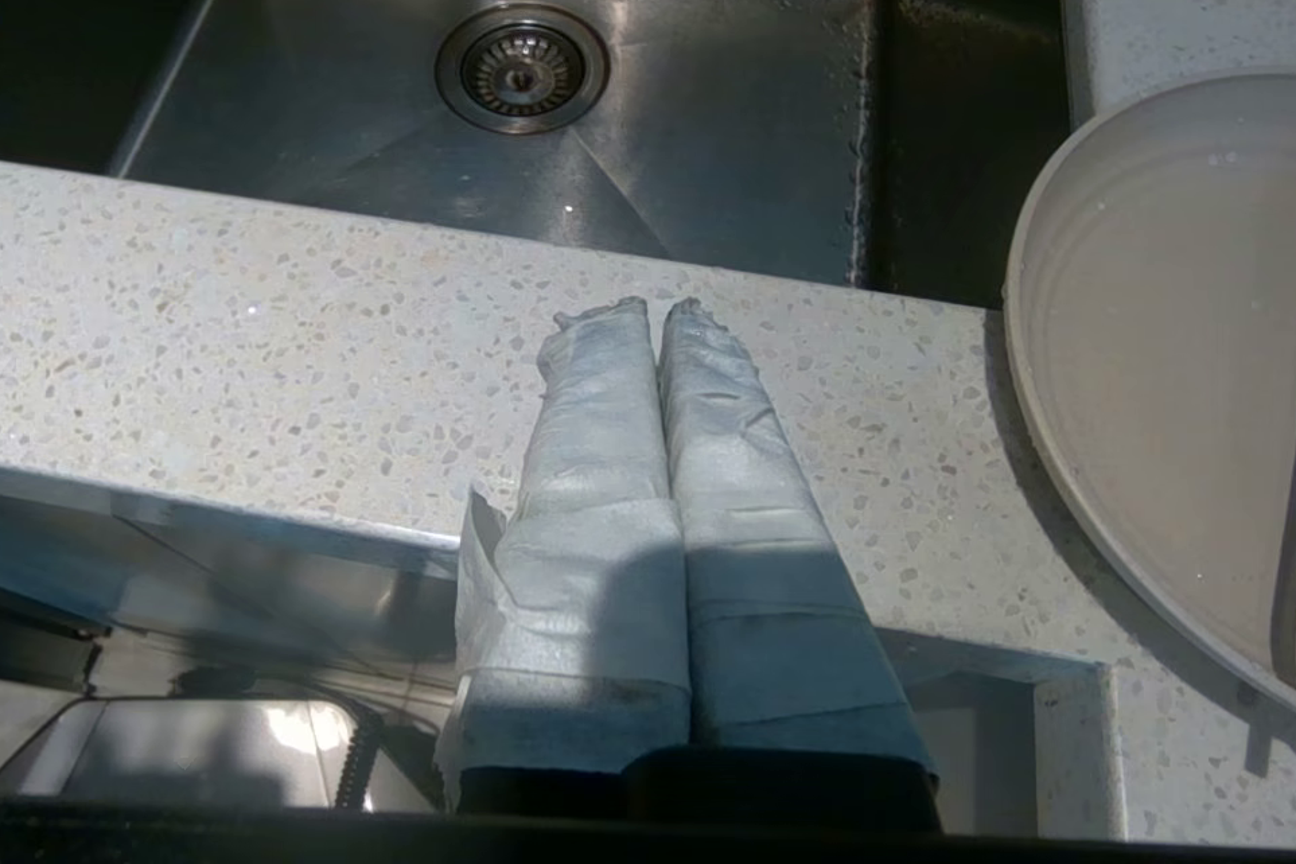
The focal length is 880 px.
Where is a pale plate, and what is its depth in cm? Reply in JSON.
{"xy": [1182, 294], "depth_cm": 25.3}
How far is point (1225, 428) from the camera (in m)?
0.24
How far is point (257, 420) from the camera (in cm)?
24.8
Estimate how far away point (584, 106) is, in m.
0.59
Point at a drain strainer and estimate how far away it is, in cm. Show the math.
Pixel: (524, 65)
Endpoints: (436, 69), (606, 69)
Apparent size = 606 − 436 = 170 px
True size ≈ 11.7 cm
Distance from the camera = focal length × true size / apparent size = 880 × 11.7 / 170 = 60.6 cm
